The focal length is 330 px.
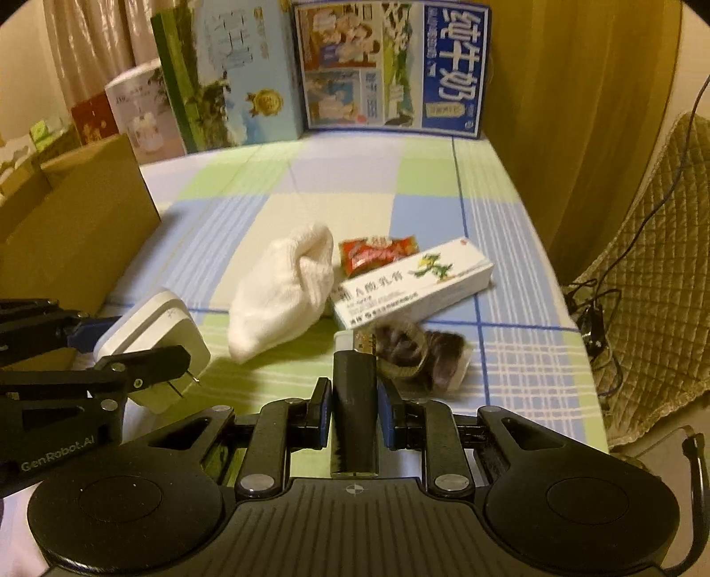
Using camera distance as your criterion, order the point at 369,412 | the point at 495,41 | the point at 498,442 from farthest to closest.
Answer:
the point at 495,41
the point at 369,412
the point at 498,442

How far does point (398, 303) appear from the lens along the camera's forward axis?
22.4cm

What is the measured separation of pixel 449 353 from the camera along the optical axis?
187 mm

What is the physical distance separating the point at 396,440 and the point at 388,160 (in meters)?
0.395

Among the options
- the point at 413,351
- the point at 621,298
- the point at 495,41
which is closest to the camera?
the point at 413,351

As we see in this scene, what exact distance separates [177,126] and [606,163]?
85.7cm

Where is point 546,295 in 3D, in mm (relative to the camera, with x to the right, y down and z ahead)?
(167, -10, 254)

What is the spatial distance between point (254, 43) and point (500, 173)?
1.270 ft

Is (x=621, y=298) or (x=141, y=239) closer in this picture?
(x=141, y=239)

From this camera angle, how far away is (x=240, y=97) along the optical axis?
1.345 ft

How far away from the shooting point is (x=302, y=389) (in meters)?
0.217

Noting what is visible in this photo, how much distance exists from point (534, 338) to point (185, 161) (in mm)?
564

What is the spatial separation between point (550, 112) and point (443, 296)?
527mm

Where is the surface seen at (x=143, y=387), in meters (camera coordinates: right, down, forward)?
(-0.100, 0.038, 0.132)

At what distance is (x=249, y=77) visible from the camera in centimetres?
38.4

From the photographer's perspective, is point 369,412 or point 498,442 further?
point 369,412

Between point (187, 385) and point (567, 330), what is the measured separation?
0.277 meters

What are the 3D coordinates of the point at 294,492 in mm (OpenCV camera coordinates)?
(-11, 35, 55)

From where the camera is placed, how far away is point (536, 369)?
21.3 cm

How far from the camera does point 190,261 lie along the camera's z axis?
0.307 metres

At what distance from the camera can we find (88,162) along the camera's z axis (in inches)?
8.70

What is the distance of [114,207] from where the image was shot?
0.275 m
